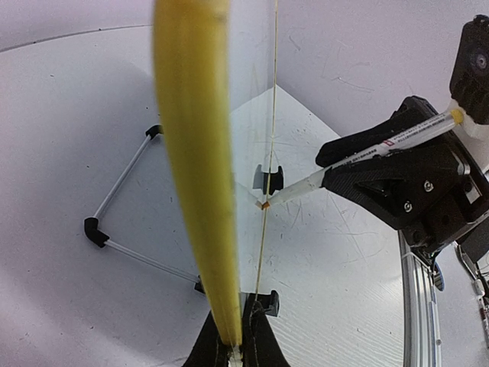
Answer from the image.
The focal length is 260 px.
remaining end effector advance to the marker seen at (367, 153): 0.06 m
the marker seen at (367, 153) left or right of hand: right
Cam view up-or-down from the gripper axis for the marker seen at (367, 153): up
